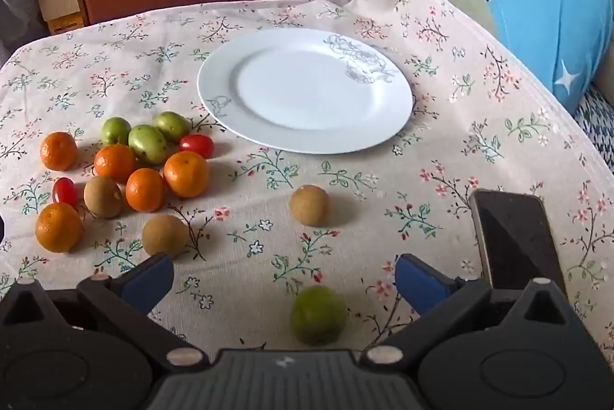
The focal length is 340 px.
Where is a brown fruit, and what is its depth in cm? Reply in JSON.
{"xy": [310, 202], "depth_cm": 21.1}
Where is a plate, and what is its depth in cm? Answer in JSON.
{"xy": [300, 90], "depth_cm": 31.8}
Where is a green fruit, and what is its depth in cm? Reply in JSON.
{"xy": [317, 320], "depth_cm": 15.8}
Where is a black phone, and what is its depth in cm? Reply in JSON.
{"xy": [516, 241], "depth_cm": 20.8}
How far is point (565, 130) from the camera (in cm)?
20.3
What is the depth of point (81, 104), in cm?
30.4
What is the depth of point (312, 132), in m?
0.274
